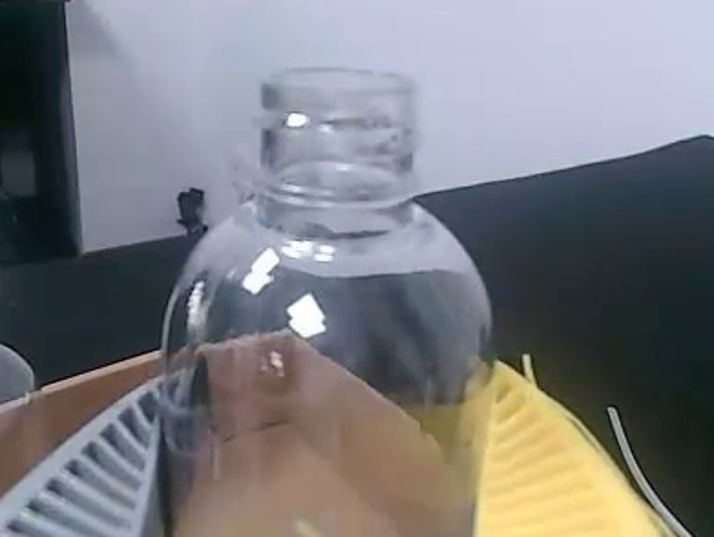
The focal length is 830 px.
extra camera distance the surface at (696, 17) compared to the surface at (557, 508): 643 mm
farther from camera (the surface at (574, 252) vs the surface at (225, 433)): the surface at (574, 252)
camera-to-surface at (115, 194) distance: 1736 mm
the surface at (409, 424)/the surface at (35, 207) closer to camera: the surface at (409, 424)
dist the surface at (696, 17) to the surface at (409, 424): 746 mm
